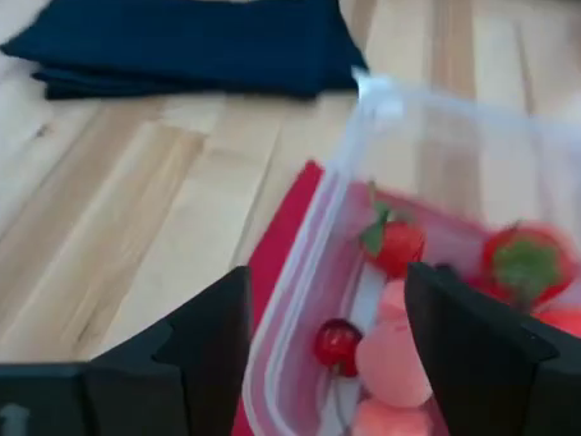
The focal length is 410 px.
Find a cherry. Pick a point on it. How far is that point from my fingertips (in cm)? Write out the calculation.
Where the fingertips would meet: at (327, 281), depth ≈ 11.0 cm
Cherry: at (337, 344), depth ≈ 16.9 cm
Forward = object depth - fingertip depth = 16.9 - 11.0 = 5.9 cm
Right of the fingertips ≈ 1.0 cm
Down from the fingertips ≈ 3.6 cm
Total distance = sqrt(forward^2 + right^2 + down^2) = sqrt(5.9^2 + 1.0^2 + 3.6^2) = 7.0 cm
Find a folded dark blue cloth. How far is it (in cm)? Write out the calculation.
Position in the image: (183, 42)
Edges: (0, 50), (354, 43)
Size in pixels = sqrt((354 - 0)^2 + (50 - 43)^2) = 354 px
Real size ≈ 25.6 cm
Depth = focal length * real size / size in pixels = 410 * 25.6 / 354 = 29.6 cm
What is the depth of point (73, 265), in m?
0.21
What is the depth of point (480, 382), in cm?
7.1
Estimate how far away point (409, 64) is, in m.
0.32
